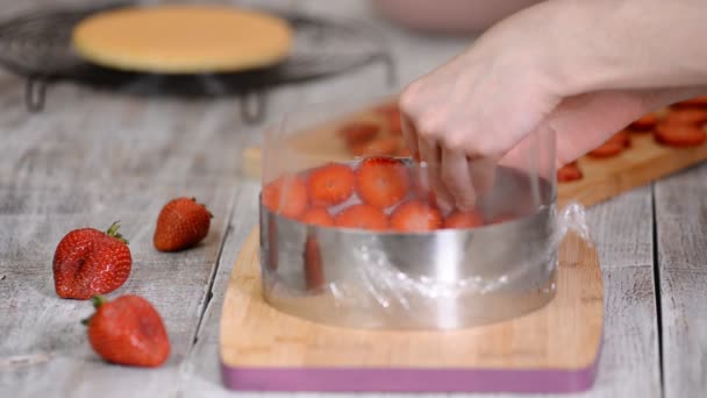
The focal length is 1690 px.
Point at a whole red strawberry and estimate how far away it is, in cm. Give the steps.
Pixel: (128, 332)
Edge pixels: (94, 313), (169, 354)
Apparent size = sqrt((169 - 94)^2 + (354 - 313)^2) = 85 px
Physical size: about 4.5 cm
Distance = focal length * physical size / apparent size = 1690 * 4.5 / 85 = 89.5 cm
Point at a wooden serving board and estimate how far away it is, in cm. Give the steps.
Pixel: (415, 355)
Edge pixels: (223, 348), (600, 338)
Apparent size = sqrt((600 - 223)^2 + (348 - 338)^2) = 377 px
Physical size: about 20.1 cm
Distance = focal length * physical size / apparent size = 1690 * 20.1 / 377 = 90.1 cm
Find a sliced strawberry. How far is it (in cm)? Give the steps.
Pixel: (381, 182)
Edge pixels: (356, 177), (409, 185)
Apparent size = sqrt((409 - 356)^2 + (185 - 177)^2) = 54 px
Physical size: about 3.1 cm
Distance = focal length * physical size / apparent size = 1690 * 3.1 / 54 = 97.0 cm
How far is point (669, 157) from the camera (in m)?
1.25
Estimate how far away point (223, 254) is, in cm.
109.7
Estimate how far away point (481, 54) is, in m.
0.92
